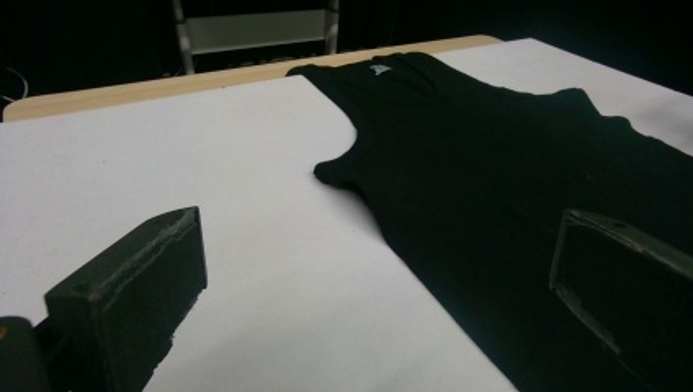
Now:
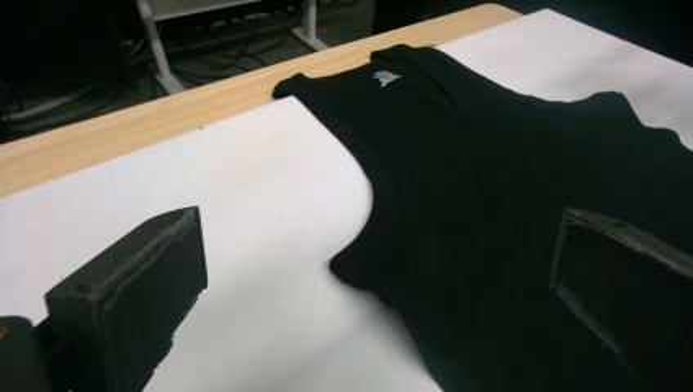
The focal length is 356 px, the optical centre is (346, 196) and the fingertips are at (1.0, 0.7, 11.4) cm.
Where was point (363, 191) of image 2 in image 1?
[350, 133]
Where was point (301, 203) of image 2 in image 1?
[297, 136]
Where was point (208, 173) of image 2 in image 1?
[224, 113]
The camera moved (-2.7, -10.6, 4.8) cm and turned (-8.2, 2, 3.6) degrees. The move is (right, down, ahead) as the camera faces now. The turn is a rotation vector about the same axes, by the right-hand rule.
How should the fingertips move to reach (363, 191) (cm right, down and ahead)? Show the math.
Match in image 1: (350, 133)
Lens distortion: small
Without the rotation = (350, 133) rotated by (8.2, -2, -3.6) degrees = (332, 79)
Shift in y = 79 - 191 = -112 px
Pixels from centre = 79 - 196 = -117 px
Depth = (focal length * move down - pixels from centre * move ahead) / shift = (356 * (-10.6) - (-117) * 4.8) / (-112) = (-3773.6 - (-561.6)) / (-112) = -3212 / (-112) = 28.7 cm
Right of the camera = (x - centre x) * depth / focal length = (363 - 346) * 28.7 / 356 = 1.4 cm
Down from the camera = (y - centre y) * depth / focal length = (191 - 196) * 28.7 / 356 = -0.4 cm
Offset = (right, down, depth) - fingertips = (1.4, -0.4, 28.7) - (1.0, 0.7, 11.4) = (0.4, -1.1, 17.3) cm
Between the fingers? no
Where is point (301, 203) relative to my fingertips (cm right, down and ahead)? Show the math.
Match in image 1: (297, 136)
Lens distortion: small
Without the rotation = (297, 136) rotated by (8.2, -2, -3.6) degrees = (277, 85)
Shift in y = 85 - 203 = -118 px
Pixels from centre = 85 - 196 = -111 px
Depth = (focal length * move down - pixels from centre * move ahead) / shift = (356 * (-10.6) - (-111) * 4.8) / (-118) = (-3773.6 - (-532.8)) / (-118) = -3240.8 / (-118) = 27.5 cm
Right of the camera = (x - centre x) * depth / focal length = (301 - 346) * 27.5 / 356 = -3.5 cm
Down from the camera = (y - centre y) * depth / focal length = (203 - 196) * 27.5 / 356 = 0.5 cm
Offset = (right, down, depth) - fingertips = (-3.5, 0.5, 27.5) - (1.0, 0.7, 11.4) = (-4.5, -0.2, 16.1) cm
Between the fingers? no
